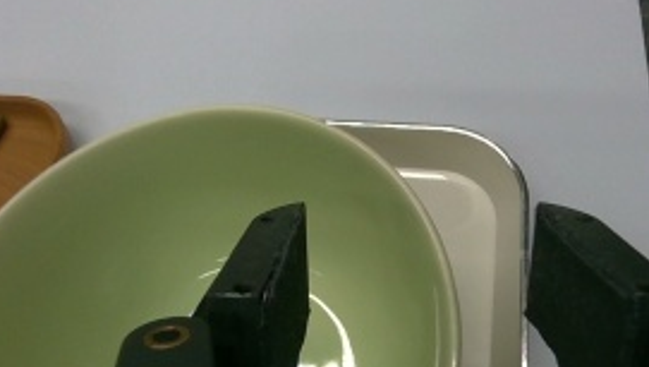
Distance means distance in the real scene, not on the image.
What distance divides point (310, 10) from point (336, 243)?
148mm

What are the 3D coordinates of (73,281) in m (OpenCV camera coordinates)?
(-0.070, 0.028, 0.152)

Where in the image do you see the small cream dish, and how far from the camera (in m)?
(468, 181), 0.191 m

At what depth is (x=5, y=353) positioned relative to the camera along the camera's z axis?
0.136 metres

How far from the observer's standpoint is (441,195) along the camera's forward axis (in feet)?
0.627

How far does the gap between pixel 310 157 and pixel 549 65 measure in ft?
0.434

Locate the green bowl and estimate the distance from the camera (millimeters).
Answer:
(108,284), 159 millimeters

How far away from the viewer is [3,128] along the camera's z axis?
0.818 feet

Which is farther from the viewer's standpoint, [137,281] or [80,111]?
[80,111]

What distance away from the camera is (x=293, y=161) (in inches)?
5.71

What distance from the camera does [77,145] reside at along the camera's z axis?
0.241 meters

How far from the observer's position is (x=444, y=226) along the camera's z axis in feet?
0.604

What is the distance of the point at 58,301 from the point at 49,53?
17.5 centimetres

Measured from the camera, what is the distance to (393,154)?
19.8 centimetres

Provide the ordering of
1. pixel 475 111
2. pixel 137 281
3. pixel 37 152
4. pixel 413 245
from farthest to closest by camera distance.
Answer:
pixel 37 152, pixel 475 111, pixel 137 281, pixel 413 245

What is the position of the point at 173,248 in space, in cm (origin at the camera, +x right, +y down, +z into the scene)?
(-4.6, 2.0, 16.6)

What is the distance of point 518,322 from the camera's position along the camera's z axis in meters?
0.151

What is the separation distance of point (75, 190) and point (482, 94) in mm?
154
